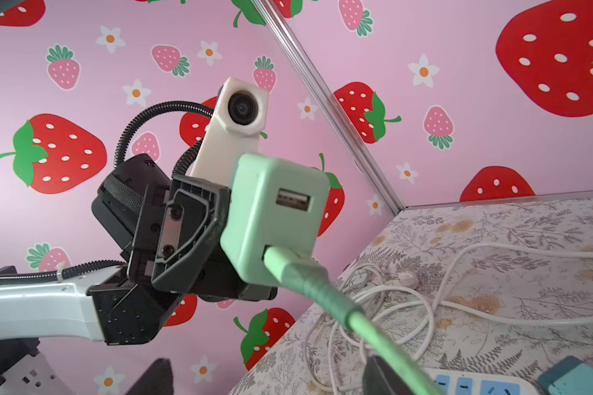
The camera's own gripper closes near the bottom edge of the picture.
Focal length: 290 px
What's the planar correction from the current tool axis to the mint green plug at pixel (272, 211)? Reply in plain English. The gripper should go 0.1 cm right and 4.1 cm up.
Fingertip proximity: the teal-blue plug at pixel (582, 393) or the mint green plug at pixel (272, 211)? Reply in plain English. It's the mint green plug.
